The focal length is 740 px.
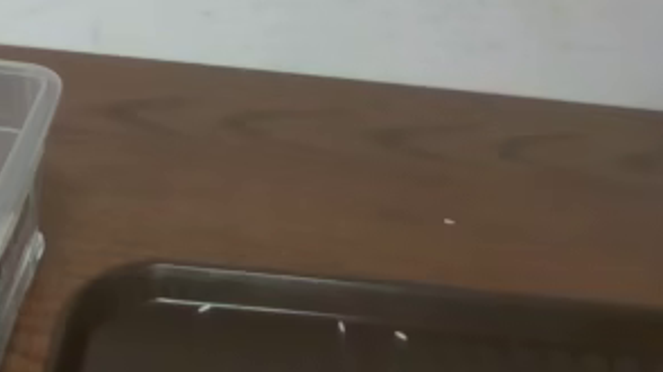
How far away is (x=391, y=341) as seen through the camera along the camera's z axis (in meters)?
0.363

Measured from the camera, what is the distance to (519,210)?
501 millimetres

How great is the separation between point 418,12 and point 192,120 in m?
0.212

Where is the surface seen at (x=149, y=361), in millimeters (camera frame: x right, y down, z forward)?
(-81, 78, 318)

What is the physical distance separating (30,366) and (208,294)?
0.308 ft

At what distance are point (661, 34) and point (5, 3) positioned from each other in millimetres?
539

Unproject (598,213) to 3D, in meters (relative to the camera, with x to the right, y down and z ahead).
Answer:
(0.174, 0.018, 0.519)

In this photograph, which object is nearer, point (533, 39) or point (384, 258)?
point (384, 258)

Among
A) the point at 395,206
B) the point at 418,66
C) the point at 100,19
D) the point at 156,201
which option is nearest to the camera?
the point at 156,201

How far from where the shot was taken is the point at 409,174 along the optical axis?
20.24 inches

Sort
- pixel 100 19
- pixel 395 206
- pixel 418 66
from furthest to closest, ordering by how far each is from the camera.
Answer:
pixel 418 66, pixel 100 19, pixel 395 206

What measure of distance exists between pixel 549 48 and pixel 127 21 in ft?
1.149

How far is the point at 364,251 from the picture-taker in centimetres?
42.7

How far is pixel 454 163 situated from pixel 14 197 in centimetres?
35.5

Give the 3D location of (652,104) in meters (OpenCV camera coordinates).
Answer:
(0.276, -0.071, 0.690)

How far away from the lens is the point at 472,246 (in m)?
0.455

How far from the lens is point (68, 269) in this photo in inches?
14.15

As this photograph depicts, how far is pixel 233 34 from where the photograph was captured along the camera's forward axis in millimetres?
594

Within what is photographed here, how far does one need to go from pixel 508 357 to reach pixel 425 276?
0.066 metres

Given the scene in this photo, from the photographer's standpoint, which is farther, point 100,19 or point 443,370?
point 100,19

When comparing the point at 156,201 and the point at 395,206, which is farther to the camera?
the point at 395,206

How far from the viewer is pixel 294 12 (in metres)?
0.593

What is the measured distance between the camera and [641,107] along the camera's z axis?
691 millimetres
